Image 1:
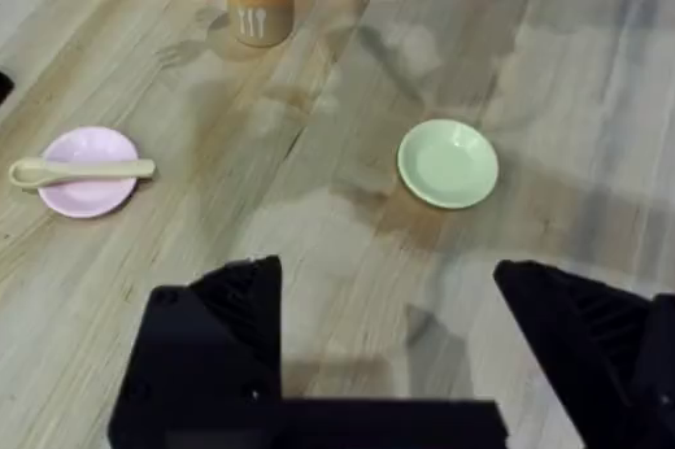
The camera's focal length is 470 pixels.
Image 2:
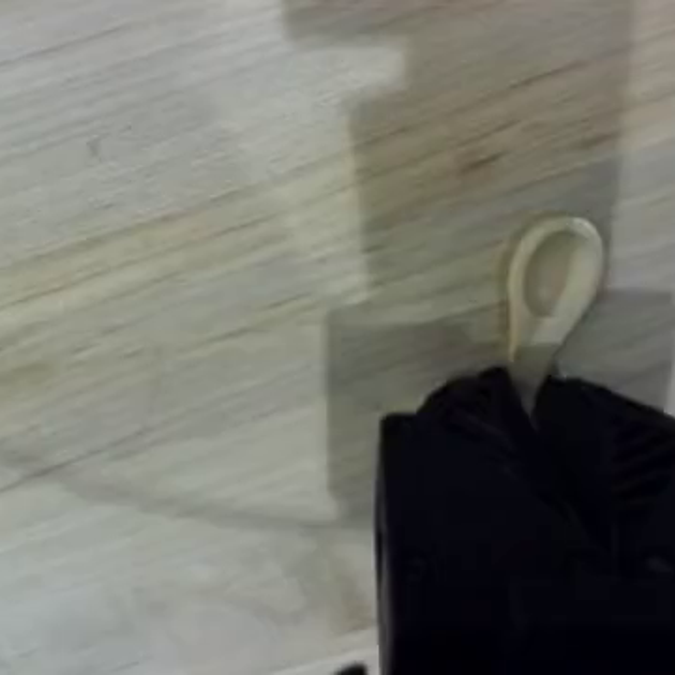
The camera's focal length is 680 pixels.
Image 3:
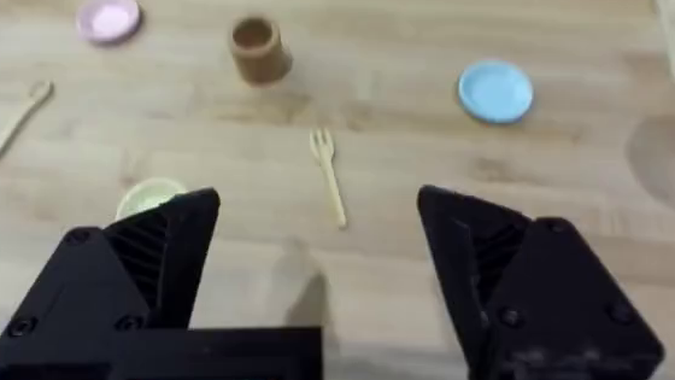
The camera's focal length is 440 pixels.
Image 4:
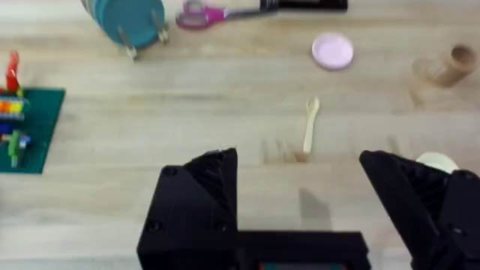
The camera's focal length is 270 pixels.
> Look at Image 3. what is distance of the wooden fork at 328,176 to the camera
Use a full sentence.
The wooden fork at 328,176 lies at roughly 46.1 cm from the camera.
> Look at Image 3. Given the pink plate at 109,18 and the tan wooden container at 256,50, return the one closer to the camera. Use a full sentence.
Comparing how far the pink plate at 109,18 and the tan wooden container at 256,50 are from the camera, the nearer is the tan wooden container.
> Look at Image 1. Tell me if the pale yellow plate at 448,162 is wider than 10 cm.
No
